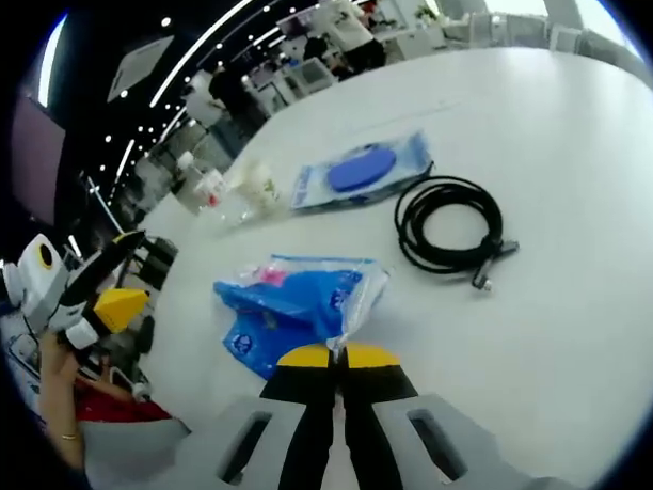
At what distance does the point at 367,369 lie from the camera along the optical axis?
77mm

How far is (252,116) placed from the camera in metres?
2.41

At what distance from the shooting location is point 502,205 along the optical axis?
0.571 feet

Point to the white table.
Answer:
[588,259]

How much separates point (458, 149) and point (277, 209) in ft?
0.97

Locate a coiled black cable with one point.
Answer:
(450, 226)

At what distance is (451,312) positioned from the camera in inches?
6.03

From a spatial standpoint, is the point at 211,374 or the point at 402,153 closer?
the point at 211,374

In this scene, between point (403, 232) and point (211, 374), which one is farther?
point (211, 374)

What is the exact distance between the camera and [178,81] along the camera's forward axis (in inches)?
120.23

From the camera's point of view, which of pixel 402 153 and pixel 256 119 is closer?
pixel 402 153

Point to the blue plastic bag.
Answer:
(295, 307)

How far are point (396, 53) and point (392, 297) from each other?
3.06 metres

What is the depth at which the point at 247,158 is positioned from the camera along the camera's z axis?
0.70m

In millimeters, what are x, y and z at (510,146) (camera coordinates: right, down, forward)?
(238, -129, 201)

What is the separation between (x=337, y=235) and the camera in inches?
10.49

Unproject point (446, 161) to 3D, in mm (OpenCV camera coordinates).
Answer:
(151, -106, 244)

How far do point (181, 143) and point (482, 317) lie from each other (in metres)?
5.39

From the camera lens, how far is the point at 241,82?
208.8 cm

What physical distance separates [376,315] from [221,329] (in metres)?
0.22
